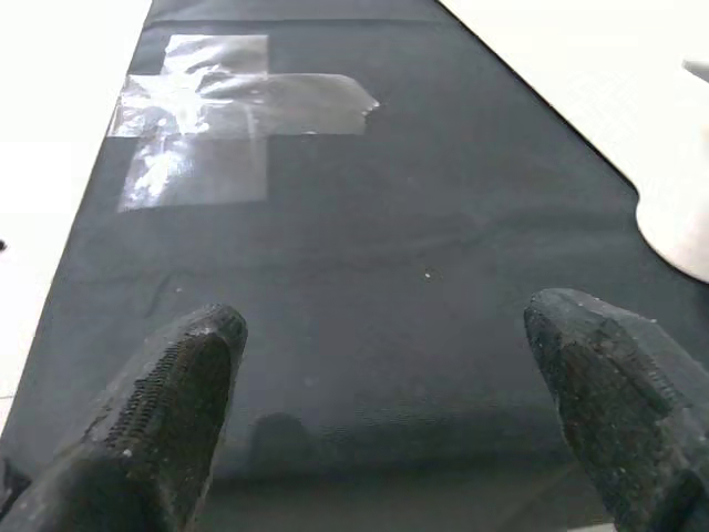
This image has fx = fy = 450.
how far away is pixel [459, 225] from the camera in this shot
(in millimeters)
221

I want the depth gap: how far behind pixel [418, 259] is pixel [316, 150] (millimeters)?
46

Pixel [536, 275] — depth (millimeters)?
202

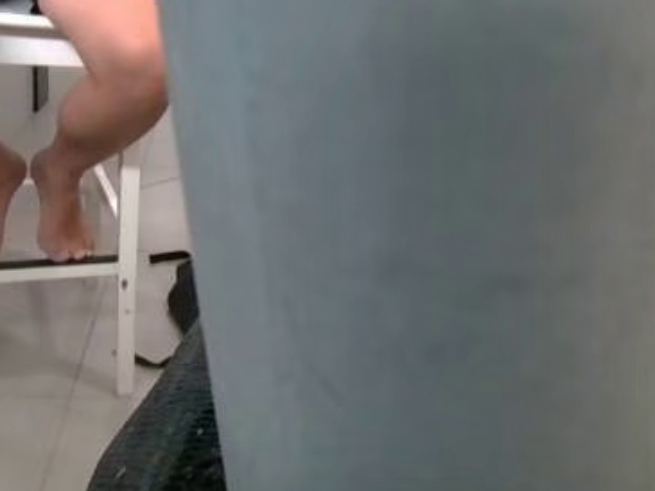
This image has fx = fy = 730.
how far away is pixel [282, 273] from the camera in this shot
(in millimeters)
55

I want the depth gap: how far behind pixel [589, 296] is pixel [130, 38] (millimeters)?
868

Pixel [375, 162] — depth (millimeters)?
48

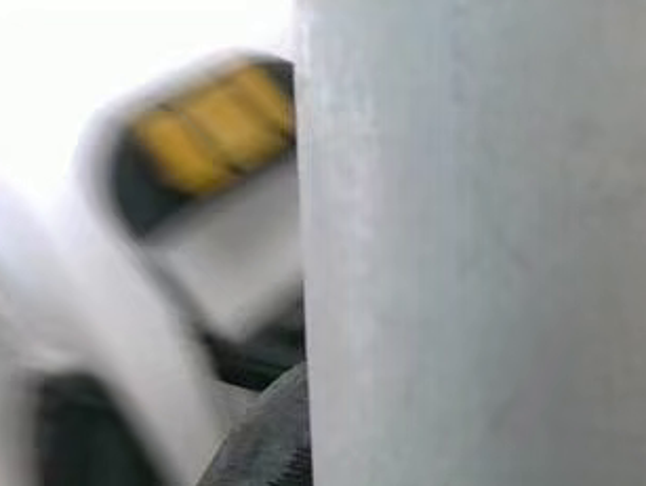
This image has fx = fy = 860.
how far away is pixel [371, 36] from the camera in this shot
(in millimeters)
56

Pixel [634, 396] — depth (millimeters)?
50

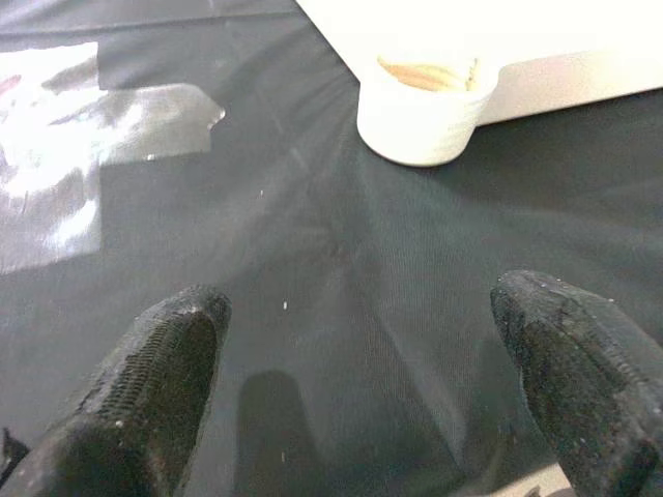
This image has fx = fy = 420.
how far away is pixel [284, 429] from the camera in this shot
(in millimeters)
123

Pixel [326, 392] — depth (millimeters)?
130

